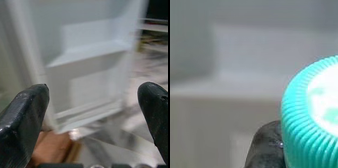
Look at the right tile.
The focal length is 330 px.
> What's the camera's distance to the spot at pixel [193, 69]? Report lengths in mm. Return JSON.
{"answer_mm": 588}
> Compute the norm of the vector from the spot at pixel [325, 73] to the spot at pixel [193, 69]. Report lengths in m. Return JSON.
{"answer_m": 0.529}
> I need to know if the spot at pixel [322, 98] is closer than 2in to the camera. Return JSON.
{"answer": false}
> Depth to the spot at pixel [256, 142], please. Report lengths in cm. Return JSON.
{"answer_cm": 8.1}
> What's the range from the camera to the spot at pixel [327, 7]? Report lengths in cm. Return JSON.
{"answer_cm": 50.3}
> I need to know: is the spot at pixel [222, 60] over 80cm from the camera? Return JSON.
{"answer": false}
